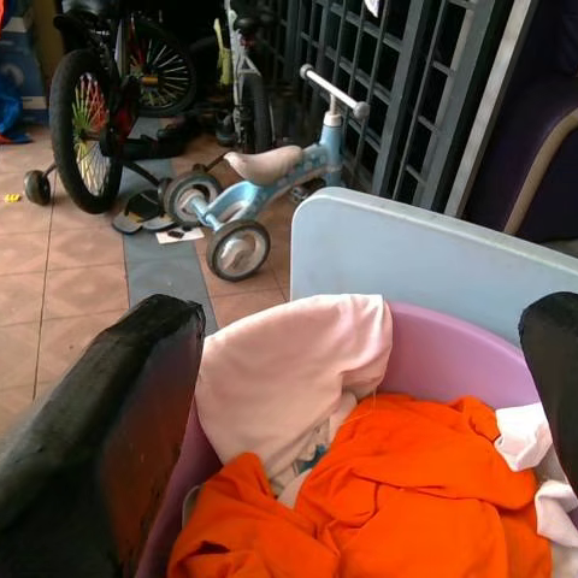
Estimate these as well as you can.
narrower than 10 cm, the pale pink cloth at [284, 370]? Answer yes or no.
Answer: No.
Say the depth of the orange cloth at [412, 494].
Answer: 34.2 cm.
Please estimate how far the pale pink cloth at [284, 370] lies from the orange cloth at [412, 494].
Answer: 13.1 cm.
